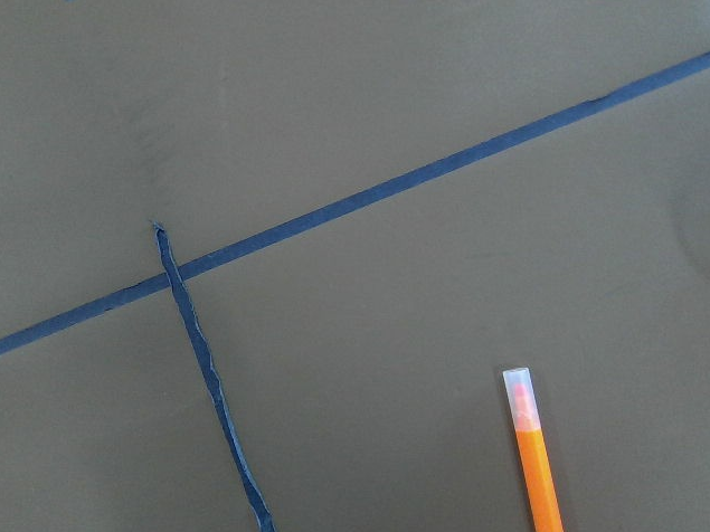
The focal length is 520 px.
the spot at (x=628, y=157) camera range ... 33.5 cm
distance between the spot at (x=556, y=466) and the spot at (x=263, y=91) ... 30.6 cm
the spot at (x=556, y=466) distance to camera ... 32.0 cm
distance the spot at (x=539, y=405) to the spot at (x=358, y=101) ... 22.8 cm
